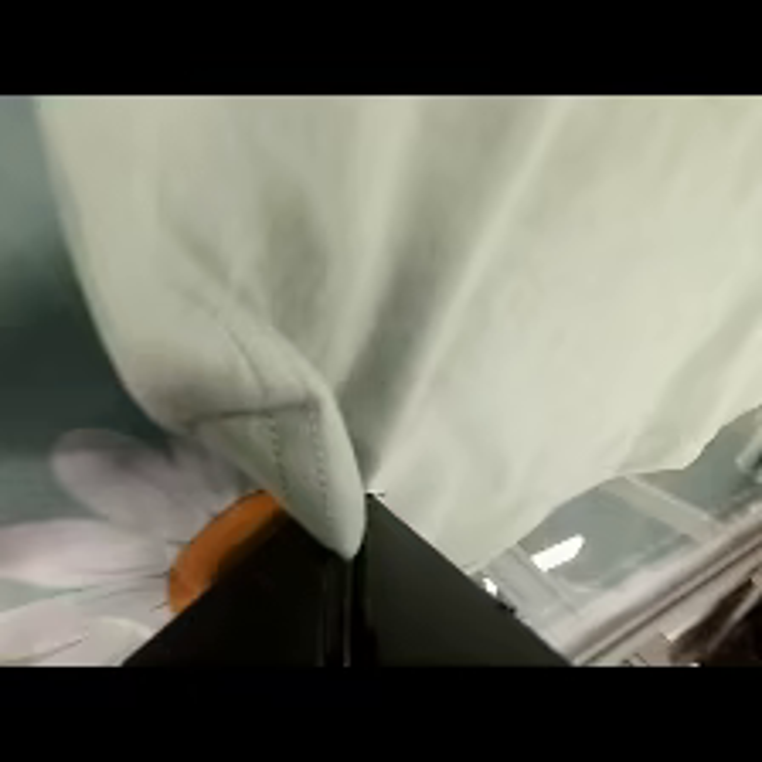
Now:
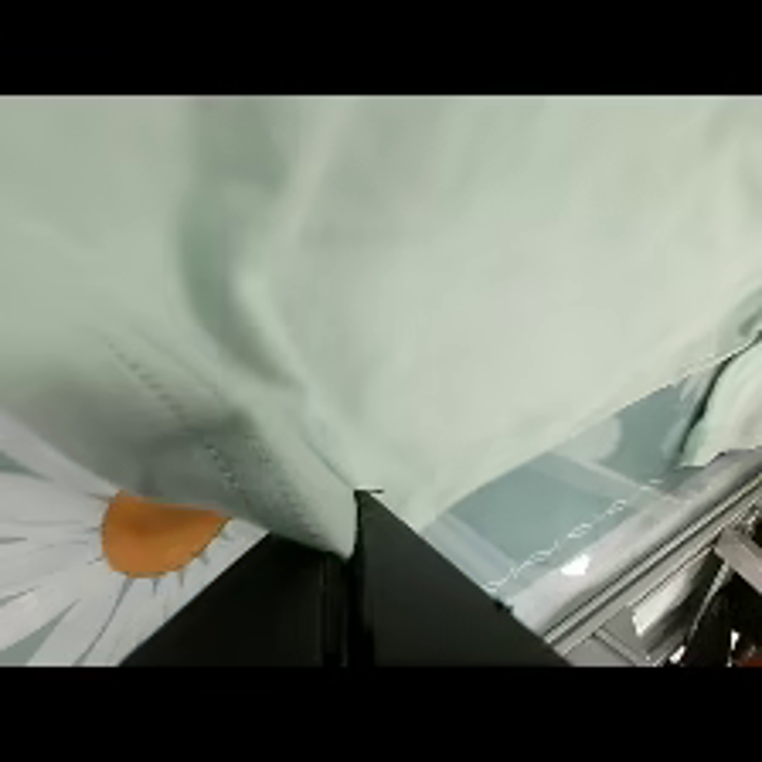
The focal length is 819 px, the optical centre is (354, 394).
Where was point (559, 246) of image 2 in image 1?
out of view
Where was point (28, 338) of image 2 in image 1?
[215, 356]
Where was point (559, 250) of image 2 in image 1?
out of view
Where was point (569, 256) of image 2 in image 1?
out of view
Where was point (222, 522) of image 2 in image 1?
hidden
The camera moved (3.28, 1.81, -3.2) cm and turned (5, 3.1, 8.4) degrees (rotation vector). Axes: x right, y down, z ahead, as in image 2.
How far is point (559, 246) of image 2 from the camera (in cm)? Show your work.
In image 1: out of view, so can't triangulate
Estimated depth ≈ 25.0 cm
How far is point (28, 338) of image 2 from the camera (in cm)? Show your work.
In image 1: (215, 356)
Lens distortion: small
Without the rotation = (215, 356) rotated by (-5, -3.1, -8.4) degrees = (170, 451)
Shift in x = 170 - 28 = 142 px
Pixels from centre = 170 - 354 = -184 px
Depth = (focal length · move right - pixels from centre · move ahead) / shift = (819 · 3.28 - (-184) · (-3.2)) / 142 = (2686.32 - 588.8) / 142 = 2097.52 / 142 = 14.8 cm
